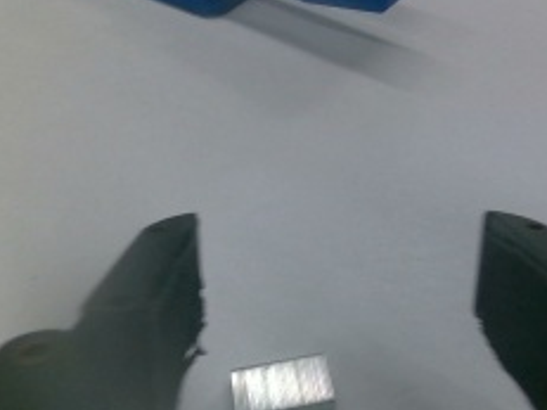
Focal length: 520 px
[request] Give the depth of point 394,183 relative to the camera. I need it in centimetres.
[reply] 17.2 cm.
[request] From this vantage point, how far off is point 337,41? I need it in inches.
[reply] That's 8.9 in.
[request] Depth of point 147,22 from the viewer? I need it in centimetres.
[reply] Maybe 24.7 cm.
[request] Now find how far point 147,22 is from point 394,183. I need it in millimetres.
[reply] Roughly 147 mm in a straight line.
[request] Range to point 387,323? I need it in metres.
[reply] 0.140 m.
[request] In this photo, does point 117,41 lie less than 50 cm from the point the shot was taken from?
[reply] yep
